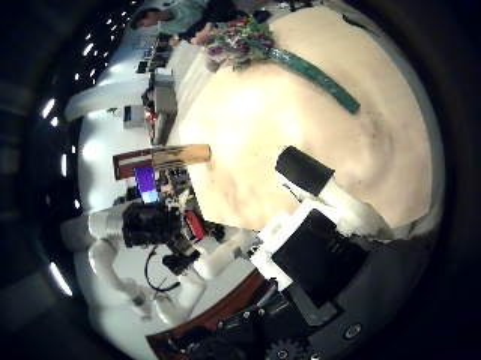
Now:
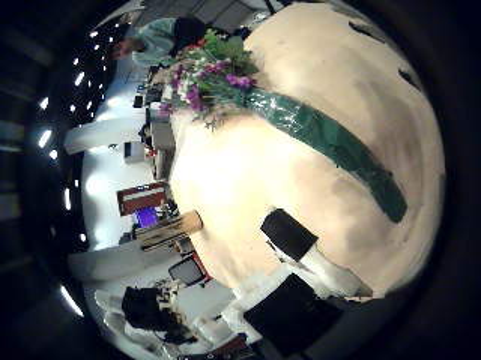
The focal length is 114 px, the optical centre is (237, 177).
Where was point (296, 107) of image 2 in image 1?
[292, 55]
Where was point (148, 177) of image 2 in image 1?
[145, 143]
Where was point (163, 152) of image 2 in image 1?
[164, 115]
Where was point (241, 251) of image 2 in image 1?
[246, 166]
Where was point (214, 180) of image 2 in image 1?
[231, 109]
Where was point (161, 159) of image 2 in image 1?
[161, 123]
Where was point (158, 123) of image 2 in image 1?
[161, 87]
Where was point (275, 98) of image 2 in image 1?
[283, 51]
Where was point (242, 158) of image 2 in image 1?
[258, 88]
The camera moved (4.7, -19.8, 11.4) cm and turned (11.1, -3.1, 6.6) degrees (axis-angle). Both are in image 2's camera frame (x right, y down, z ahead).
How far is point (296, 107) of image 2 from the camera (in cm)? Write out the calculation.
Same point in image 1: (292, 55)
Lens distortion: too large to triangulate
Estimated depth: about 9.8 cm
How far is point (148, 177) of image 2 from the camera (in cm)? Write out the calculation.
Same point in image 1: (145, 143)
Lens distortion: too large to triangulate
Estimated depth: about 326.7 cm
